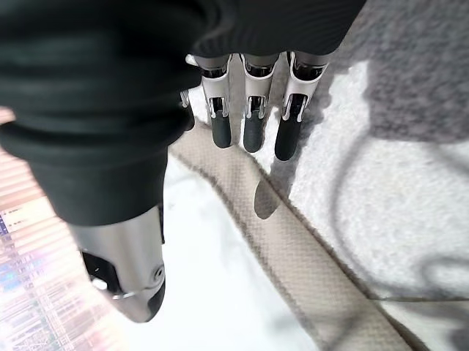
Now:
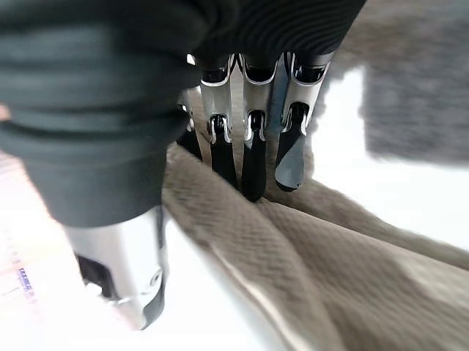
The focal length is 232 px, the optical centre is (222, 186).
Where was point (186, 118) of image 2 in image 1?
on the gripper
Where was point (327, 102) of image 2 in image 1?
[240, 128]
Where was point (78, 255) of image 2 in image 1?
on the gripper
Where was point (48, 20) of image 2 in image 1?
on the gripper
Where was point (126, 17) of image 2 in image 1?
on the gripper
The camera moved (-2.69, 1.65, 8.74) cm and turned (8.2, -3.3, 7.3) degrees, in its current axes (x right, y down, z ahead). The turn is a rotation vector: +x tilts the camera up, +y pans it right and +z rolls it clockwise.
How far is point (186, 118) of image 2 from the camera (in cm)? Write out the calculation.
Same point in image 1: it moves with the camera, so can't triangulate
Depth by eye: about 6.0 cm
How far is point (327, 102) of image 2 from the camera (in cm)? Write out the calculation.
Same point in image 1: (240, 128)
Lens distortion: small
Without the rotation = (240, 128) rotated by (-8.2, 3.3, -7.3) degrees = (248, 159)
Shift in x = 248 - 327 = -79 px
Pixels from centre = 248 - 222 = 26 px
Depth = (focal length * move right - pixels from centre * move ahead) / shift = (232 * (-2.69) - 26 * 8.74) / (-79) = (-624.08 - 227.24) / (-79) = -851.32 / (-79) = 10.8 cm
